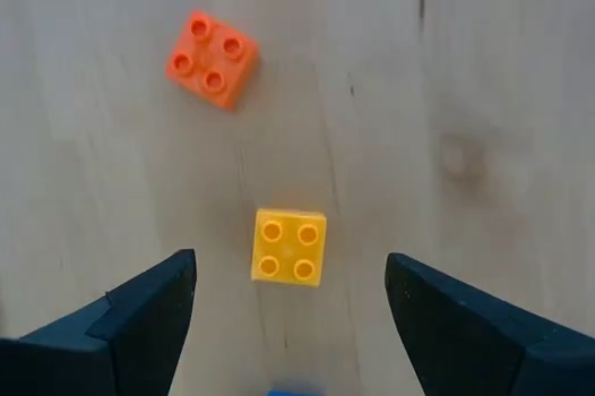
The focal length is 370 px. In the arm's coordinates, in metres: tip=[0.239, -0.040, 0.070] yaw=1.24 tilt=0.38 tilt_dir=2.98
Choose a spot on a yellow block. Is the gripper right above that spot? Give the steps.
Yellow block: at (287, 246)
Where the gripper would land: (288, 253)
Gap right in the picture ≈ 0.000 m
Gap up in the picture ≈ 0.003 m
Picture right, in the arm's axes = (cos(yaw), sin(yaw)) = (cos(1.24), sin(1.24)) = (0.325, 0.946)
Picture up, in the arm's axes = (-sin(yaw), cos(yaw)) = (-0.946, 0.325)
Move = gap right × picture right + gap up × picture up = 0.000 × (0.325, 0.946) + 0.003 × (-0.946, 0.325) = (-0.003, 0.001) m
New position = tip + move = (0.239, -0.040) + (-0.003, 0.001) = (0.236, -0.039) m
Distance to move = √((-0.003)² + 0.001²) = 0.003 m
Lined up (within 0.02 m)? 0.003 < 0.02, so yes
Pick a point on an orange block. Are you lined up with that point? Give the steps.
Orange block: at (212, 57)
Where the gripper would land: (288, 253)
Gap right in the picture ≈ -0.033 m
Gap up in the picture ≈ 0.087 m
Picture right, in the arm's axes = (cos(yaw), sin(yaw)) = (cos(1.24), sin(1.24)) = (0.325, 0.946)
Picture up, in the arm's axes = (-sin(yaw), cos(yaw)) = (-0.946, 0.325)
Move = gap right × picture right + gap up × picture up = -0.033 × (0.325, 0.946) + 0.087 × (-0.946, 0.325) = (-0.093, -0.003) m
New position = tip + move = (0.239, -0.040) + (-0.093, -0.003) = (0.146, -0.043) m
Distance to move = √((-0.093)² + (-0.003)²) = 0.093 m
Lined up (within 0.02 m)? 0.093 ≥ 0.02, so no
